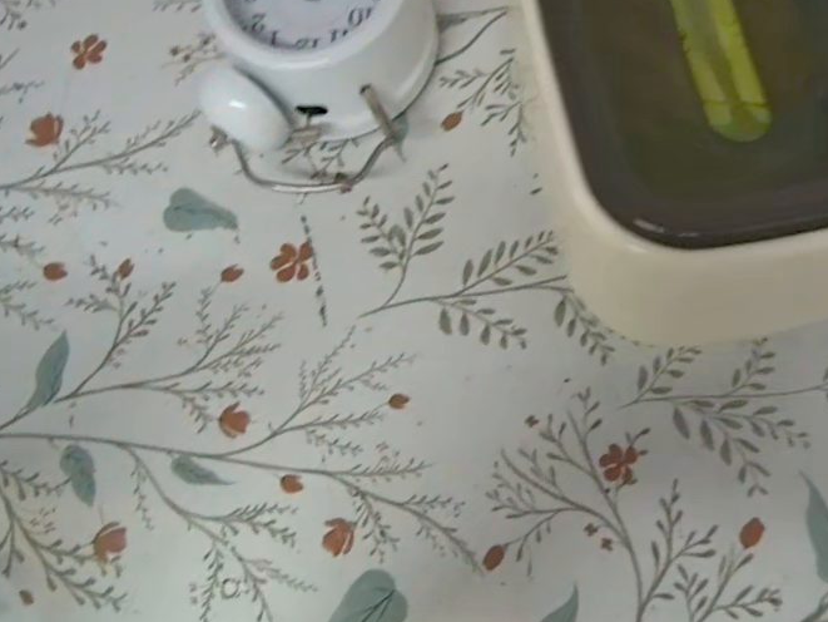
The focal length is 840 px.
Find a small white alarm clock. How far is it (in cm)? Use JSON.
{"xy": [320, 6], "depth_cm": 33.0}
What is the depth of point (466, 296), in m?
0.317
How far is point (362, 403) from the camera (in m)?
0.302
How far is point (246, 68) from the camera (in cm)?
31.9
